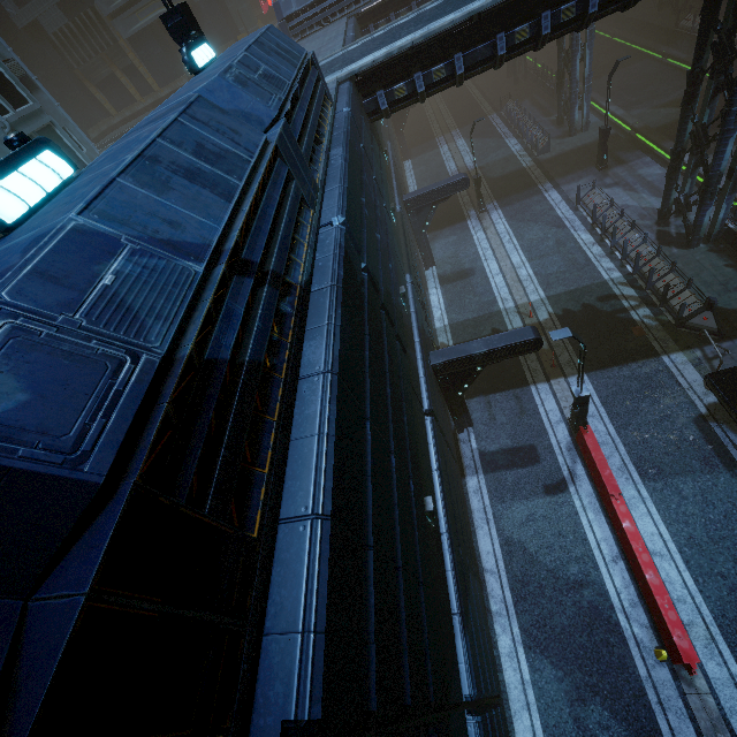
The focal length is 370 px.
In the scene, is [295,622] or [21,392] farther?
[295,622]

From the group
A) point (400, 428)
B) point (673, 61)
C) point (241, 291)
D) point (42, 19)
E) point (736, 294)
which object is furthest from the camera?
point (673, 61)

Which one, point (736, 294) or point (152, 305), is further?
point (736, 294)

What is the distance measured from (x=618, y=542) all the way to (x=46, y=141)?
52.0 ft

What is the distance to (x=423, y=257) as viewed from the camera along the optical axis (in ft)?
75.8

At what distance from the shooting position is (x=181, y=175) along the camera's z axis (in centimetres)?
361

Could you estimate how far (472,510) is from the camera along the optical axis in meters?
13.9

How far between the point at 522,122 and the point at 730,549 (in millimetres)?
30524

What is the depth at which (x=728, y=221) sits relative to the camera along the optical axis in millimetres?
16797

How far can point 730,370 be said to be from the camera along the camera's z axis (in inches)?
467

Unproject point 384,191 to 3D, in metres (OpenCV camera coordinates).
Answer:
(0.53, -6.04, 12.59)

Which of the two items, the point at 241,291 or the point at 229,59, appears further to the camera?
the point at 229,59

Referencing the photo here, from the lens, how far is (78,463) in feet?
6.07

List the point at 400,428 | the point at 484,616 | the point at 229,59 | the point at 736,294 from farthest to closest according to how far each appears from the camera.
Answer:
the point at 736,294
the point at 484,616
the point at 229,59
the point at 400,428

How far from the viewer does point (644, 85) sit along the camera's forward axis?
30000 millimetres

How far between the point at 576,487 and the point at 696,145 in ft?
49.4

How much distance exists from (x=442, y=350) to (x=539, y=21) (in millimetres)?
10517

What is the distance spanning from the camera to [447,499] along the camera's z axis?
28.7ft

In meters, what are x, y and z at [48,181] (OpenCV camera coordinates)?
(-3.10, -1.81, 3.57)

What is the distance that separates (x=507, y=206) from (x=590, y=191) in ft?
16.1

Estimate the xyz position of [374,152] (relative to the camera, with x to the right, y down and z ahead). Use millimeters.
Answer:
(222, -7576, 12930)

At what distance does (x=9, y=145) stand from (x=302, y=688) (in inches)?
204

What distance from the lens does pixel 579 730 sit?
9.62m
